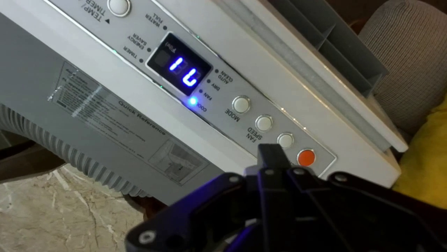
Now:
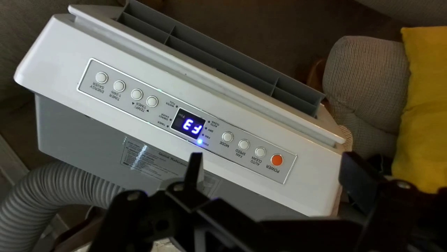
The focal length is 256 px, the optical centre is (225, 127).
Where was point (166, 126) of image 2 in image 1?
[138, 59]
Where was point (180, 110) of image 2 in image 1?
[170, 36]
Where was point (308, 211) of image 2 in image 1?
hidden
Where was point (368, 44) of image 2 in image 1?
[428, 15]
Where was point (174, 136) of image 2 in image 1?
[150, 82]
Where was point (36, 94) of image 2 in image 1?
out of view
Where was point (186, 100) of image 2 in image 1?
[184, 20]
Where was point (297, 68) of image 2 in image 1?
hidden
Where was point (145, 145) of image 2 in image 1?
[97, 83]
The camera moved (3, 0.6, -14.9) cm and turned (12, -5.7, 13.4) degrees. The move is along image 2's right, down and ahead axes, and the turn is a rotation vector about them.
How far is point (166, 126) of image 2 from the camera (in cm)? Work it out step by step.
In image 1: (138, 59)
Lens distortion: small
Corrected for the turn = (138, 59) rotated by (-12, 5.7, -13.4) degrees = (161, 133)
Parallax in y = 133 - 126 = 7 px, too small to triangulate
Depth ≈ 35.1 cm
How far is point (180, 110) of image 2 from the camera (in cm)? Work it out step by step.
In image 1: (170, 36)
Lens distortion: small
Corrected for the turn = (170, 36) rotated by (-12, 5.7, -13.4) degrees = (186, 105)
Parallax in x = 186 - 180 = 6 px, too small to triangulate
Depth ≈ 35.1 cm
